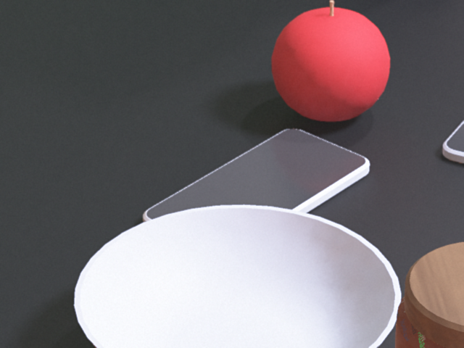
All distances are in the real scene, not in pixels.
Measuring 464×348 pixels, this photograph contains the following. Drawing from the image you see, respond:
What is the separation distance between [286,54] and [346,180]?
10.1 centimetres

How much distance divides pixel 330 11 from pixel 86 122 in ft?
0.592

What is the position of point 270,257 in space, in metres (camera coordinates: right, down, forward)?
(0.022, 0.048, 1.030)

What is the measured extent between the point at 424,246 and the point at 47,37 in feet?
1.239

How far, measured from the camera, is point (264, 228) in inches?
40.69

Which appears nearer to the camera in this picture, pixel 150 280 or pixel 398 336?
pixel 398 336

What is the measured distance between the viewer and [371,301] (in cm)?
98.1

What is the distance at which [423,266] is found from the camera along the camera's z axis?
0.822 m

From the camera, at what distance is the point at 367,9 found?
1.352m

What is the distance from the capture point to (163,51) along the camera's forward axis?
129.7cm

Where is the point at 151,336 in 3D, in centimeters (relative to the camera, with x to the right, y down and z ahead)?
(-4.4, 9.0, 99.1)

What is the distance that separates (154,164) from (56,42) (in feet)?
0.630

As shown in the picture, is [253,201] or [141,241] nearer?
[141,241]

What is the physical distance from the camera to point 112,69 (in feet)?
4.179

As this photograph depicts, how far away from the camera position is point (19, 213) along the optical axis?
3.646 ft

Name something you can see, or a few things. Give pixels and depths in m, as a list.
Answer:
- phone (273, 177): 1.129 m

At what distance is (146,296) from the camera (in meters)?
1.008

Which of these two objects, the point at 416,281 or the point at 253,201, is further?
the point at 253,201
